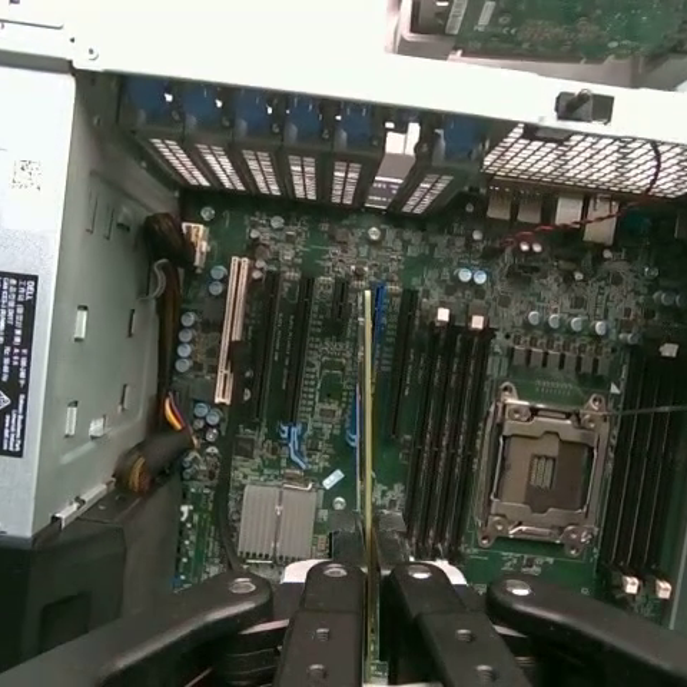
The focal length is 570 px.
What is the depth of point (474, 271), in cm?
34.2
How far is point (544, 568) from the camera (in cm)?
35.2
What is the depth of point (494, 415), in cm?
34.4
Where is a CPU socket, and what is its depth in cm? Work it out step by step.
Pixel: (540, 475)
Edge pixels: (533, 539), (549, 407)
Span in the image = √((549 − 533)² + (539 − 407)²) = 133 px
True span ≈ 8.2 cm
Distance from the camera = focal length × true span / span in the image = 570 × 8.2 / 133 = 35.1 cm
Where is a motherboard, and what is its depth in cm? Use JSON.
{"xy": [537, 357], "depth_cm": 33.8}
